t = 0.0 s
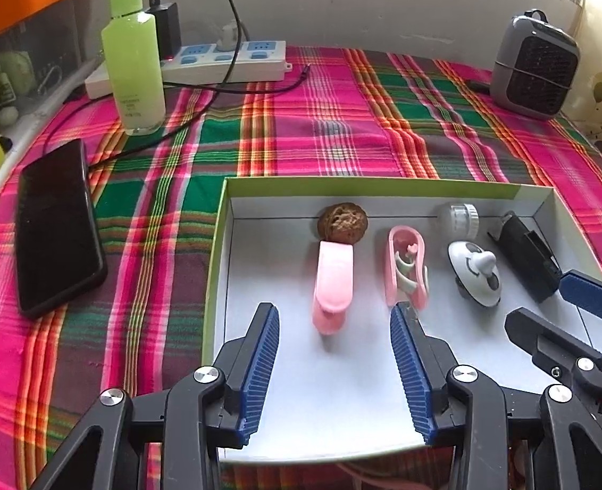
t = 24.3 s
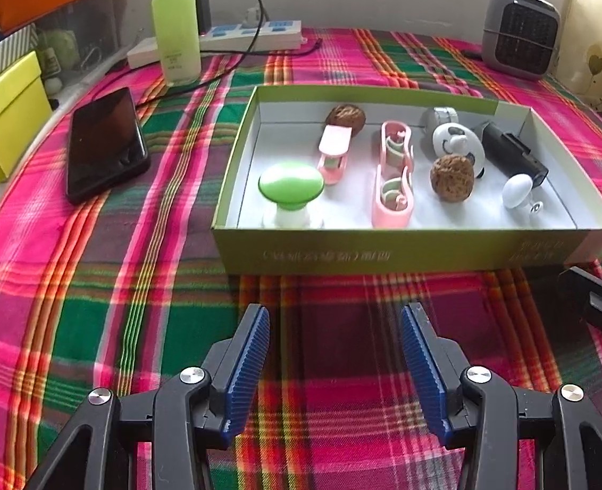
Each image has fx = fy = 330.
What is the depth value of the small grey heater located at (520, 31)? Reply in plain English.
About 0.301 meters.
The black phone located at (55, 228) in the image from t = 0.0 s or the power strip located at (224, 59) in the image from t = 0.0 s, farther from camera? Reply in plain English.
It would be the power strip.
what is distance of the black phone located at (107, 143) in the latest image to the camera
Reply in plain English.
Estimated at 0.233 meters.
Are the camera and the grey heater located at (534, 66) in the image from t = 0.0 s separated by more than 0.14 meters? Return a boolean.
True
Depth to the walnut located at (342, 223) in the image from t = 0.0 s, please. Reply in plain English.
The walnut located at (342, 223) in the image from t = 0.0 s sits about 0.179 meters away.
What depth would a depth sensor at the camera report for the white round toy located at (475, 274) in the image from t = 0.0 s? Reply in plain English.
About 0.163 meters.
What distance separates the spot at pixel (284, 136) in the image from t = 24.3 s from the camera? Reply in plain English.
About 0.238 meters.
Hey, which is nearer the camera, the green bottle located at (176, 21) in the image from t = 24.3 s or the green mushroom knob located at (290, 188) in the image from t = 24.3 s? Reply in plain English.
The green mushroom knob, by the look of it.
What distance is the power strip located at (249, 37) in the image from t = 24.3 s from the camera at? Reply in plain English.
Maybe 0.358 meters.
